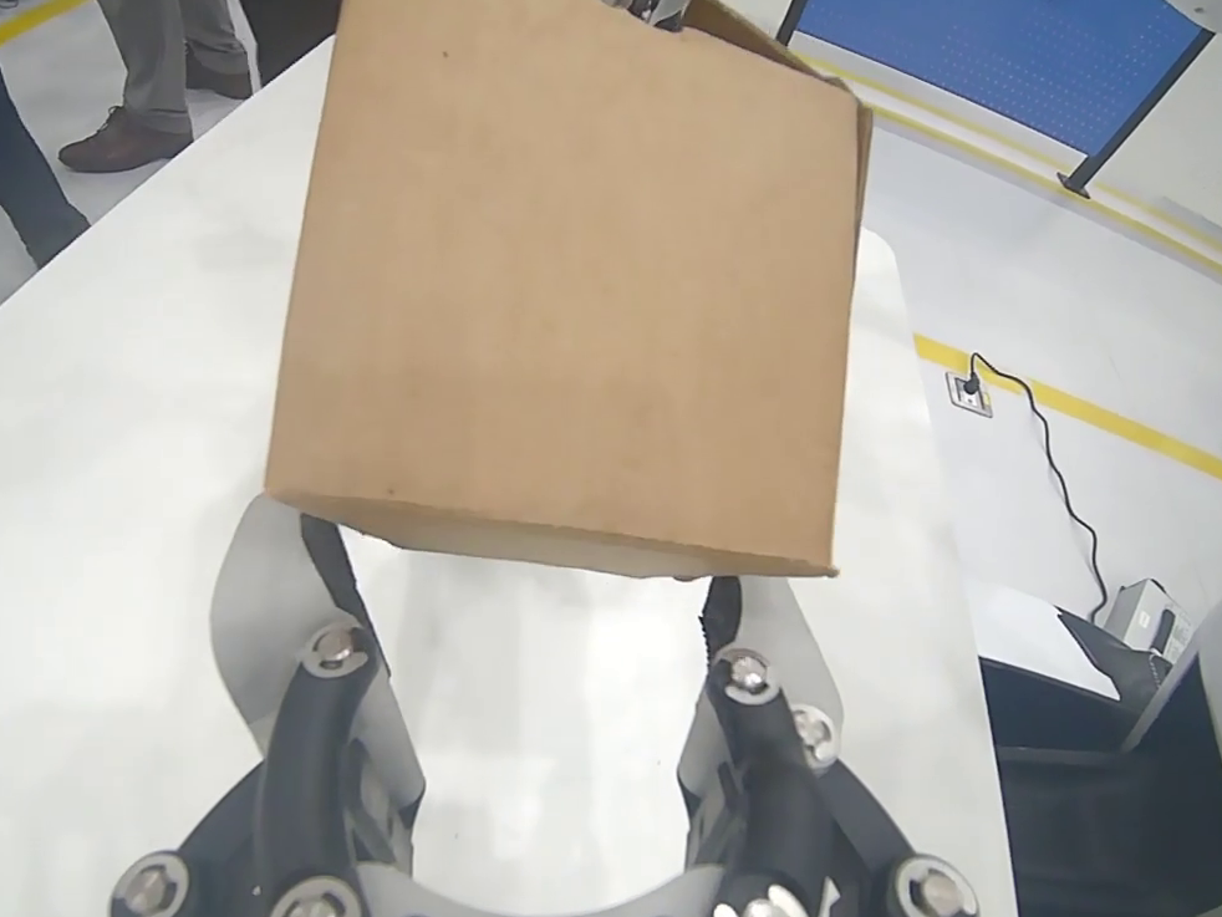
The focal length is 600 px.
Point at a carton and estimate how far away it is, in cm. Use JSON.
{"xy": [568, 270], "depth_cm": 8.5}
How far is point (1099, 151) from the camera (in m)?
2.39
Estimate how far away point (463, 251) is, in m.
0.08
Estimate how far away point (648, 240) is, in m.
0.09
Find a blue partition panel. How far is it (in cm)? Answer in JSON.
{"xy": [970, 34], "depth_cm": 223.3}
